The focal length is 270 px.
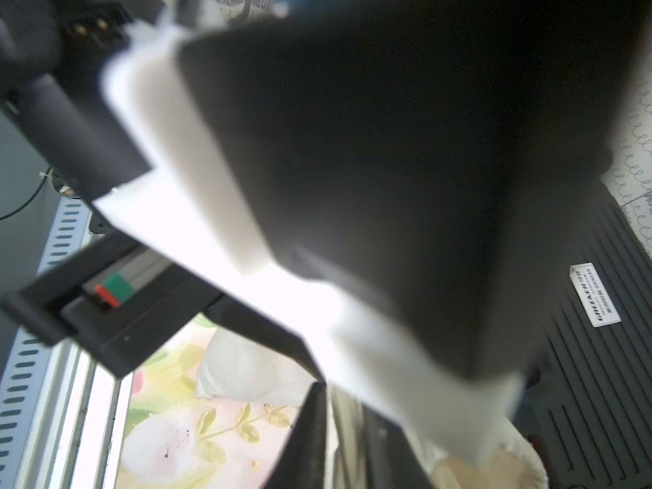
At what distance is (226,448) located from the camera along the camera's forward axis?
310 millimetres

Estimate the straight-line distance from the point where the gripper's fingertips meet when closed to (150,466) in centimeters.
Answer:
32.6

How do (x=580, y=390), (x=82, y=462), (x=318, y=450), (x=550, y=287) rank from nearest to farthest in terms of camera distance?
(x=550, y=287)
(x=318, y=450)
(x=580, y=390)
(x=82, y=462)

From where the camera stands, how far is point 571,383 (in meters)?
0.28

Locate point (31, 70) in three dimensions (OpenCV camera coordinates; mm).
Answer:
(-74, -41, 73)

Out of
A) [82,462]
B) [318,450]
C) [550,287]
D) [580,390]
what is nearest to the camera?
[550,287]

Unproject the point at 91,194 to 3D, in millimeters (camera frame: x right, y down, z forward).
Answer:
(-68, -14, 84)

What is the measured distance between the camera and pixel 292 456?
0.06 metres

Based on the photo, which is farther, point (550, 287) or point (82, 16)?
point (82, 16)

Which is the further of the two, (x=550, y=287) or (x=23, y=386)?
(x=23, y=386)

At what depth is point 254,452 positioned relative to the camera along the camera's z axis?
0.31m

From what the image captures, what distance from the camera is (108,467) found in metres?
0.30

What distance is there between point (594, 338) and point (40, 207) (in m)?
0.71

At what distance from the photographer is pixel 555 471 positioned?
0.25 meters

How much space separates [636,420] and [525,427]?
124mm

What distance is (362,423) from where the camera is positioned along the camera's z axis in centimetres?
7.8

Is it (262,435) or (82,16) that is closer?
(82,16)

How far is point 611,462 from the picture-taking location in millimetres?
253

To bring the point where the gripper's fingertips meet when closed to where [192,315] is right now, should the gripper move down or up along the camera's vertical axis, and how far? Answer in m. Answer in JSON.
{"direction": "up", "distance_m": 0.029}

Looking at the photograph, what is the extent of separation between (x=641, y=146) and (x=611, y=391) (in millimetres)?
376

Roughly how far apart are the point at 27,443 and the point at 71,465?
0.166 ft

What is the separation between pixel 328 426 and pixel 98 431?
0.36 m

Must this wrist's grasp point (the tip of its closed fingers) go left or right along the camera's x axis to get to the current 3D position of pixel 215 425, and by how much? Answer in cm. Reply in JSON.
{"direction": "left", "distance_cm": 12.9}

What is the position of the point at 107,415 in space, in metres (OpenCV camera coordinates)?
(-0.235, 0.173, 0.316)

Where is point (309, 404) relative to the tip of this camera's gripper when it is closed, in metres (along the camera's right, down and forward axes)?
(-0.011, -0.005, -0.015)

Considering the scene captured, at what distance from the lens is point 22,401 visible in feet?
1.04

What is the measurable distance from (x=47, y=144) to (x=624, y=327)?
49.8 centimetres
